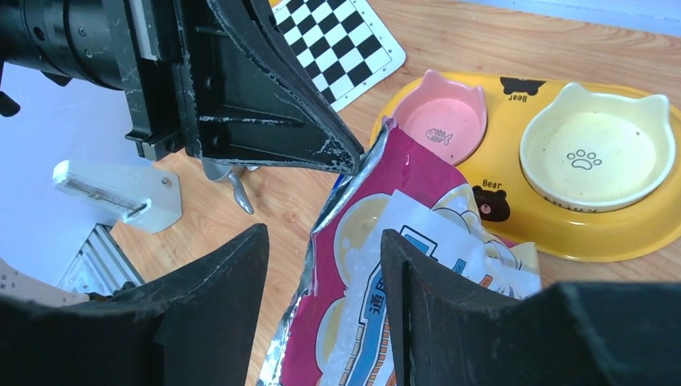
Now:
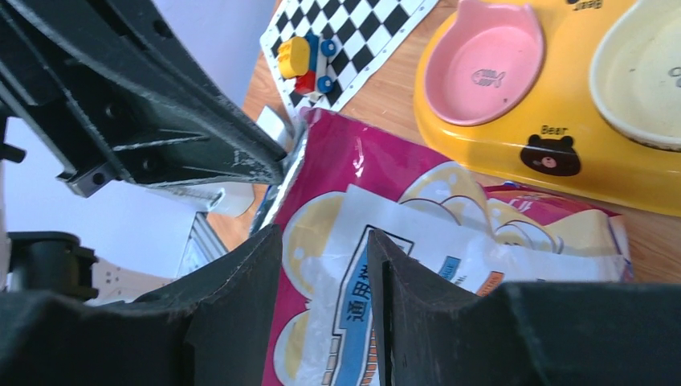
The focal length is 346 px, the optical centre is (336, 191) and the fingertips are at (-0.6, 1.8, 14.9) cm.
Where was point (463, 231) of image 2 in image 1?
[472, 239]
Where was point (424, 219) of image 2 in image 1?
[448, 226]
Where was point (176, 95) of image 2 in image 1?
[291, 81]
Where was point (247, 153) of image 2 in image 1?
[339, 143]
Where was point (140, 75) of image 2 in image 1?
[267, 57]
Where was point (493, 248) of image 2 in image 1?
[487, 257]
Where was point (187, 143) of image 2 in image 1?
[277, 126]
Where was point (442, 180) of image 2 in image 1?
[463, 196]
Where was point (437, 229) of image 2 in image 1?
[455, 235]
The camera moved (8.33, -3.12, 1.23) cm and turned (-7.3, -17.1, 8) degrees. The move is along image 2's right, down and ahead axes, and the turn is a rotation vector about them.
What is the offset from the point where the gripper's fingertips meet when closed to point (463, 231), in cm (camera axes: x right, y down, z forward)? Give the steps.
In image 1: (472, 239)
Lens distortion: small
Without the rotation = (472, 239) rotated by (7.3, 17.1, -8) degrees = (614, 168)
Disparity in x = 614 - 463 = 151 px
Pixels from centre = 614 - 336 = 278 px
Depth = (focal length · move right - pixels from centre · move ahead) / disparity = (346 · 8.33 - 278 · 1.23) / 151 = (2882.18 - 341.94) / 151 = 2540.24 / 151 = 16.8 cm
Right of the camera = (x - centre x) · depth / focal length = (463 - 336) · 16.8 / 346 = 6.2 cm
Down from the camera = (y - centre y) · depth / focal length = (231 - 191) · 16.8 / 346 = 1.9 cm
Offset = (right, down, depth) - fingertips = (6.2, 1.9, 16.8) - (-0.6, 1.8, 14.9) = (6.8, 0.1, 1.9) cm
Between the fingers? no
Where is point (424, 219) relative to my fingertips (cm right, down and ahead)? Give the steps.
In image 1: (448, 226)
Lens distortion: small
Without the rotation = (448, 226) rotated by (7.3, 17.1, -8) degrees = (579, 157)
Disparity in x = 579 - 424 = 155 px
Pixels from centre = 579 - 336 = 243 px
Depth = (focal length · move right - pixels from centre · move ahead) / disparity = (346 · 8.33 - 243 · 1.23) / 155 = (2882.18 - 298.89) / 155 = 2583.29 / 155 = 16.7 cm
Right of the camera = (x - centre x) · depth / focal length = (424 - 336) · 16.7 / 346 = 4.2 cm
Down from the camera = (y - centre y) · depth / focal length = (219 - 191) · 16.7 / 346 = 1.4 cm
Offset = (right, down, depth) - fingertips = (4.2, 1.4, 16.7) - (-0.6, 1.8, 14.9) = (4.8, -0.4, 1.8) cm
Between the fingers? maybe
